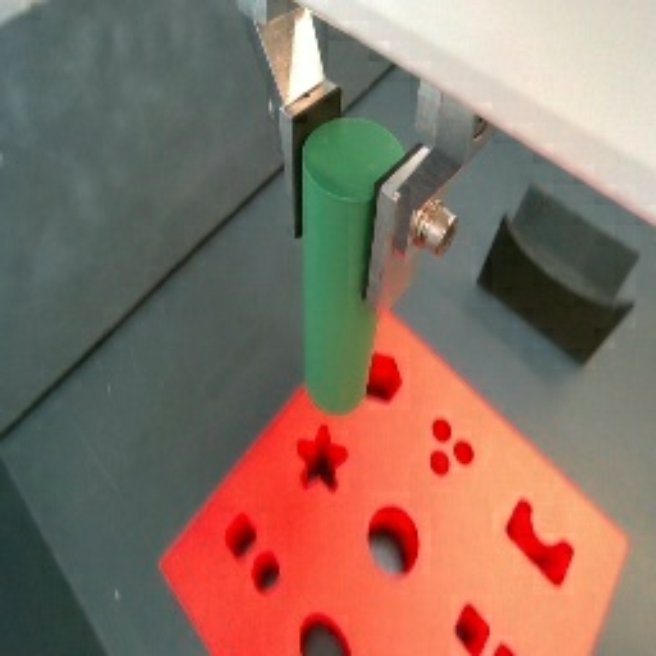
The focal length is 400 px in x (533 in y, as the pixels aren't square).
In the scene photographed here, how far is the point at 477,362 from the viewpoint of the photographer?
0.390 m

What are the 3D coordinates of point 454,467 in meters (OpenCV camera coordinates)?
(0.099, 0.076, 0.295)

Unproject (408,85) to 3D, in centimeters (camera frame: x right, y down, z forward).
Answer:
(12.7, -26.4, 57.3)

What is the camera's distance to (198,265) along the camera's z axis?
433 millimetres

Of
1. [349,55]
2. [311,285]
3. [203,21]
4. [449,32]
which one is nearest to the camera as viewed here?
[449,32]

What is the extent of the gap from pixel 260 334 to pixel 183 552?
0.173 m

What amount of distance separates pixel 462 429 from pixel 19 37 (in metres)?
0.446

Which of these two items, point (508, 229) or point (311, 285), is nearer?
point (311, 285)

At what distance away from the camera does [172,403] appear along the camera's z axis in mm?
368

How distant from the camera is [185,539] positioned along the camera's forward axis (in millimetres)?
273

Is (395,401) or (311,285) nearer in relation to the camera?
(311,285)

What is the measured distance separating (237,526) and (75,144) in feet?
0.988

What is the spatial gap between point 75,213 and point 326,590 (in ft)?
1.090

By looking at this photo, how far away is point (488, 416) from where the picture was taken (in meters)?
0.312

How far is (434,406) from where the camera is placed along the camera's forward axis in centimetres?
31.6

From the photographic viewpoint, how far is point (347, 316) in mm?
151

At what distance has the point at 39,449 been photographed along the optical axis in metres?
0.349

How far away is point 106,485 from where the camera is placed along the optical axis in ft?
1.102

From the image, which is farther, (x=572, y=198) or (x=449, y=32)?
(x=572, y=198)

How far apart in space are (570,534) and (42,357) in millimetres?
444

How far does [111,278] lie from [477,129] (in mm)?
380

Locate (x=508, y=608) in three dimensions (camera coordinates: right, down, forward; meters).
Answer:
(0.122, 0.135, 0.257)

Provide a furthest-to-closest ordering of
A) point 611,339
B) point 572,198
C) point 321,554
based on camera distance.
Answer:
1. point 572,198
2. point 611,339
3. point 321,554
